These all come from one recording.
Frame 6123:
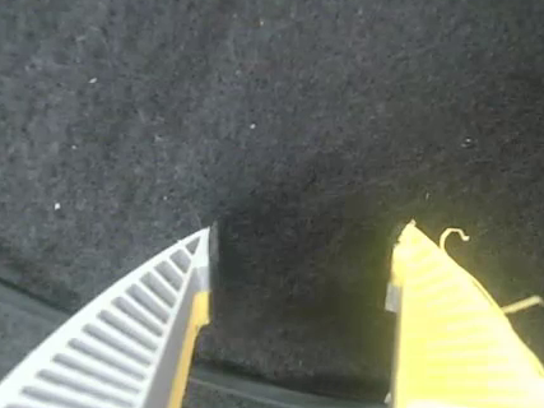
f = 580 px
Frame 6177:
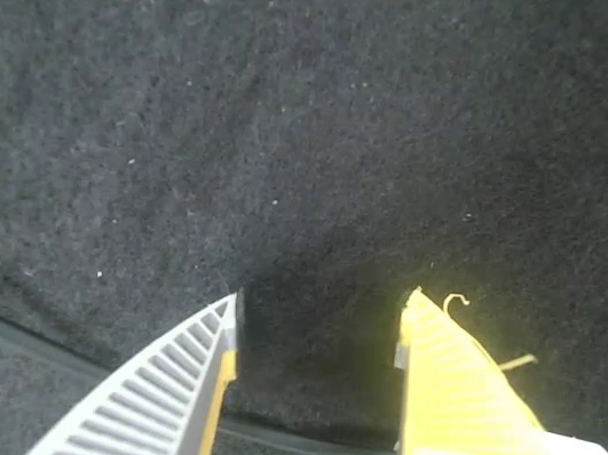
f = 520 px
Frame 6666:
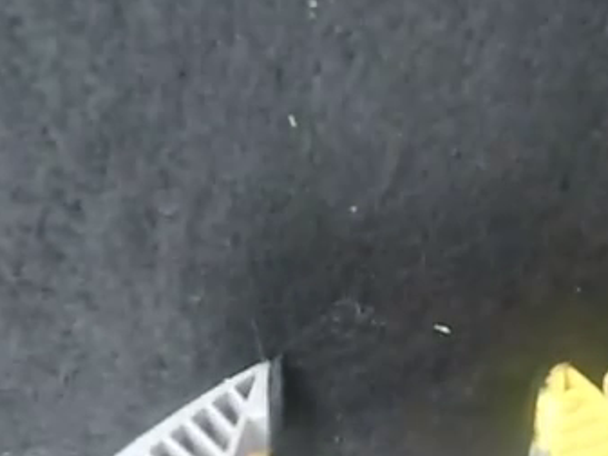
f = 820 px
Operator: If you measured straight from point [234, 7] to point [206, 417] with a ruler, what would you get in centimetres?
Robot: 5.2
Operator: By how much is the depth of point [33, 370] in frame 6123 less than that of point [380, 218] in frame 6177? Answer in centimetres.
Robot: 3.9
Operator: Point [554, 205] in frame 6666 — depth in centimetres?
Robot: 10.8
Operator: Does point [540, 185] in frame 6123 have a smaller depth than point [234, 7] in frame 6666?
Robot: no
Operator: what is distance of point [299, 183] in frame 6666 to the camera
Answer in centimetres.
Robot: 10.8
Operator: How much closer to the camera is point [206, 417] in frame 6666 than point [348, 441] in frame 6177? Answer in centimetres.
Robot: 2.8
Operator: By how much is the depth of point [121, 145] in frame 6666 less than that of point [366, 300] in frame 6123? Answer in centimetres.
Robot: 2.5
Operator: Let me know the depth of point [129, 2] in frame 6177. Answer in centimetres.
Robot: 10.6
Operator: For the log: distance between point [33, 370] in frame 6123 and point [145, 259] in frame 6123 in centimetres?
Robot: 4.5
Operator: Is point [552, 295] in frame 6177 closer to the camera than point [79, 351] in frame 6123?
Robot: no
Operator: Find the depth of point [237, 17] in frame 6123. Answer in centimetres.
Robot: 11.0
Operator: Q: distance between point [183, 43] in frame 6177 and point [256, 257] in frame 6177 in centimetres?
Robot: 4.9
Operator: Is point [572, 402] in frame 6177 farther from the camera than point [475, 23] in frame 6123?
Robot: yes
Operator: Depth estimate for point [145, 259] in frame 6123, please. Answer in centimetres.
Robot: 12.5
